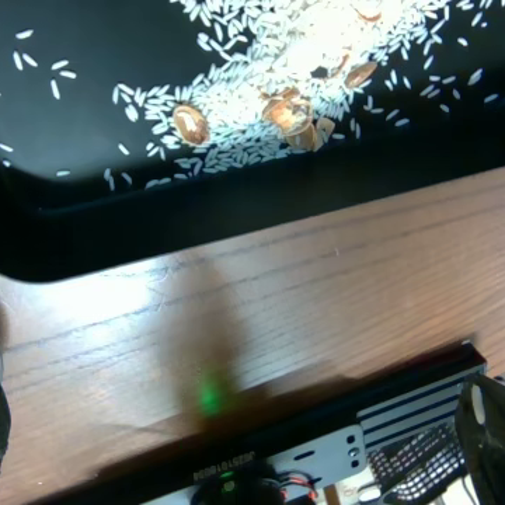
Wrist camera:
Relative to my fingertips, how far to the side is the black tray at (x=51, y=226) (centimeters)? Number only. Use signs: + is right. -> -7.7
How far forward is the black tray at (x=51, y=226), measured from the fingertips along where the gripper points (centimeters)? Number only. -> 11.6
